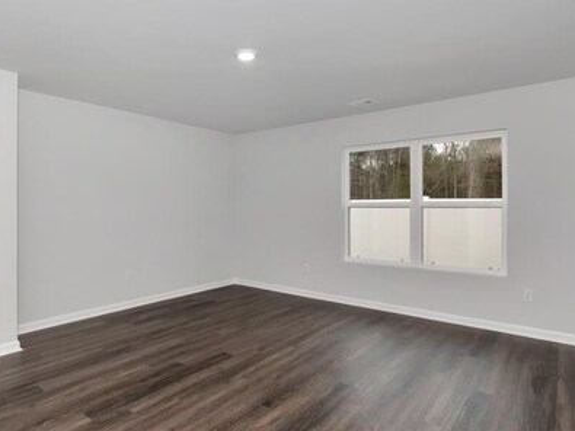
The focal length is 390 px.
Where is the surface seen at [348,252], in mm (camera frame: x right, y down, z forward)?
(806, 517, 5516)

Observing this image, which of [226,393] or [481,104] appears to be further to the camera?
[481,104]

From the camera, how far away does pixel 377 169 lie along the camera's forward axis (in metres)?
5.31

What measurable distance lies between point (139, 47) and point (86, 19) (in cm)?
49

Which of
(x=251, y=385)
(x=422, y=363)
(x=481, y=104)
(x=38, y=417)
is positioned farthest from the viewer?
(x=481, y=104)

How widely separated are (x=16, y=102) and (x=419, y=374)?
4.21 meters

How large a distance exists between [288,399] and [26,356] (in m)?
2.39

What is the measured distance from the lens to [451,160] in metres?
4.77

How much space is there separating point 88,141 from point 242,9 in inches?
114

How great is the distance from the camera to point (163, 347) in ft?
11.7

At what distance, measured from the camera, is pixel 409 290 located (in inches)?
196

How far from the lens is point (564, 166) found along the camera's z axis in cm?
411

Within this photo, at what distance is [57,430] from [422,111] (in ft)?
15.4

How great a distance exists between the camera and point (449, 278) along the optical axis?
4714 millimetres

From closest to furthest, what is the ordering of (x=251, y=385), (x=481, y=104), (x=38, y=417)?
(x=38, y=417) < (x=251, y=385) < (x=481, y=104)

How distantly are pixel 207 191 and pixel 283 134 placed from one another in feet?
4.81

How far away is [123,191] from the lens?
4829 mm

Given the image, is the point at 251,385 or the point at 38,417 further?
the point at 251,385

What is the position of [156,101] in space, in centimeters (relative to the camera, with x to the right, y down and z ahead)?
(-152, -131, 441)

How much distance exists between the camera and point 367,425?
7.97 ft

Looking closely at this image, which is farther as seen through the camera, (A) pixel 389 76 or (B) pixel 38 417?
(A) pixel 389 76

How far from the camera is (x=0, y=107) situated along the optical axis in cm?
325

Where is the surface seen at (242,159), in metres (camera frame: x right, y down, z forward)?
(-0.78, -0.93, 6.54)
